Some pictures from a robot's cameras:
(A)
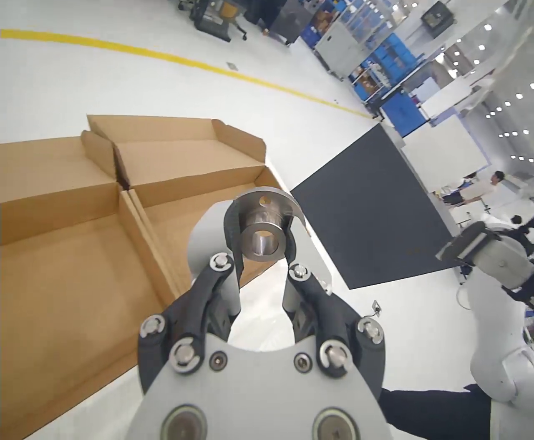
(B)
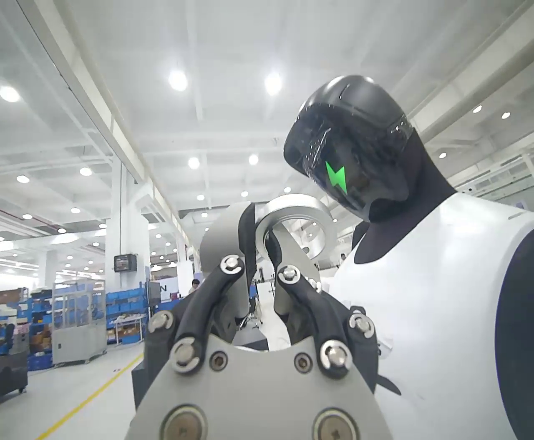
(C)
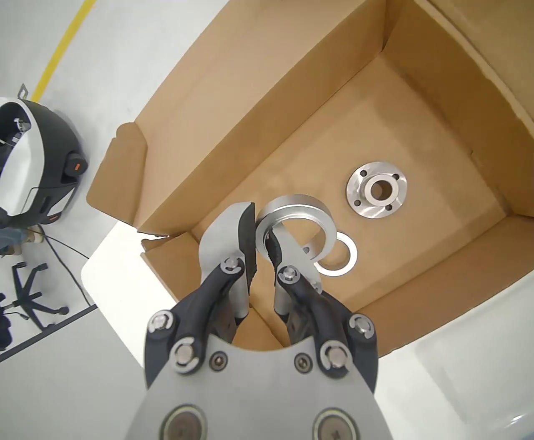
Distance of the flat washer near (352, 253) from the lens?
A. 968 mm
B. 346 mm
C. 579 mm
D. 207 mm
D.
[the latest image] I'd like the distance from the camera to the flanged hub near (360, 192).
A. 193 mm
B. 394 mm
A.
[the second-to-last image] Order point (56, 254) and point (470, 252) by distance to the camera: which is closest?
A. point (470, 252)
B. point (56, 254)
A.
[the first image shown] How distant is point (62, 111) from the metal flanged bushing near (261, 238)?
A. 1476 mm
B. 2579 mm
A.
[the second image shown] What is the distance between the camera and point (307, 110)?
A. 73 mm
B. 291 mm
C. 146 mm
B.
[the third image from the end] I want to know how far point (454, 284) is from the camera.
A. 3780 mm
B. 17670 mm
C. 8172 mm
A.
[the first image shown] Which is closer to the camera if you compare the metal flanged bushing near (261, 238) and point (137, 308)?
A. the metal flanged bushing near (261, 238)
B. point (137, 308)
A.
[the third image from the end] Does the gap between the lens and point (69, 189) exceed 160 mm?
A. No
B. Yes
B.
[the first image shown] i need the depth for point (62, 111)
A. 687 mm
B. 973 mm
B.
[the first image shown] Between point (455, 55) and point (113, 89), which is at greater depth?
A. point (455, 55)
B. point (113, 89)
A.
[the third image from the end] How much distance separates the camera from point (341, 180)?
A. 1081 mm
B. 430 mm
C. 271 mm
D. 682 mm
A.
